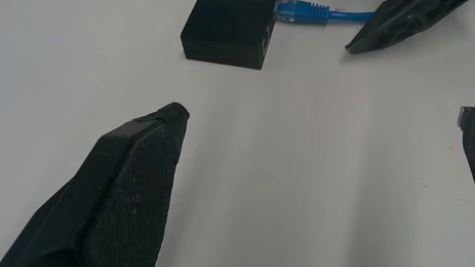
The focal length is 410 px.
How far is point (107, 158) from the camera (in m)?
0.071
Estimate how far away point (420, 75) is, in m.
0.217
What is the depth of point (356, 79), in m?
0.217
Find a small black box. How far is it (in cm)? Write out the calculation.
Position in the image: (228, 31)
Edge pixels: (191, 13), (273, 26)
Size in the image = sqrt((273 - 191)^2 + (26 - 13)^2) = 83 px
Physical size ≈ 4.6 cm
Depth = focal length * physical size / size in the image = 410 * 4.6 / 83 = 22.7 cm
